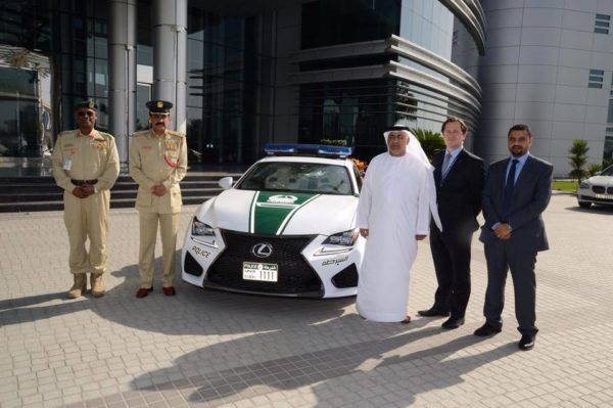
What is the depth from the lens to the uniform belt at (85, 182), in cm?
491.4
